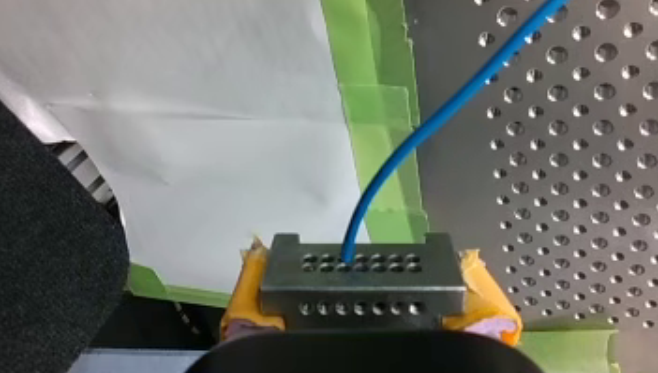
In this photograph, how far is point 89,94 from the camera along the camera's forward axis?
0.419m

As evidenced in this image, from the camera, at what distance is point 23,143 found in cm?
47.4

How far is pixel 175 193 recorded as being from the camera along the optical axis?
0.454m

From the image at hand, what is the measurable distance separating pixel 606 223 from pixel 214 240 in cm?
29.8

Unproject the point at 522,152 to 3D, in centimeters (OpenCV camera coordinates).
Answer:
(10.1, -1.8, 29.3)

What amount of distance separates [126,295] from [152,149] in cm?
44.5

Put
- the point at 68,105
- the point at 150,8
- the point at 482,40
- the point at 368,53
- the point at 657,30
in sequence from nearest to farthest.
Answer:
the point at 657,30, the point at 482,40, the point at 368,53, the point at 150,8, the point at 68,105

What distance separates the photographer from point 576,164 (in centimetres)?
28.6

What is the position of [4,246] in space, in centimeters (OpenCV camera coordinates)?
(-25.4, 4.7, 45.4)

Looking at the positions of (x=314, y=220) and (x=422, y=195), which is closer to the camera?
(x=422, y=195)

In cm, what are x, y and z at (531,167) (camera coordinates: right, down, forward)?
(10.8, -1.0, 29.7)

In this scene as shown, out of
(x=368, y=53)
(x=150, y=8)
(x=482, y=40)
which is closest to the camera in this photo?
(x=482, y=40)

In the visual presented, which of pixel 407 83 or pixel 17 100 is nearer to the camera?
pixel 407 83

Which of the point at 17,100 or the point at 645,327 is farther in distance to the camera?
the point at 17,100

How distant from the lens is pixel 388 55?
283 millimetres

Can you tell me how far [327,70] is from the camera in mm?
306

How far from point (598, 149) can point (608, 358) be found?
16.3cm

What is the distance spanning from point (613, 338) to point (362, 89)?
23.6 centimetres

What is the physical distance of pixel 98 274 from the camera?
51.7 centimetres

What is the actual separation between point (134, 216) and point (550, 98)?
0.376m

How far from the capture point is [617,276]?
0.333 metres

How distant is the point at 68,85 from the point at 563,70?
34.1cm

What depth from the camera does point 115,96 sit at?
407 millimetres
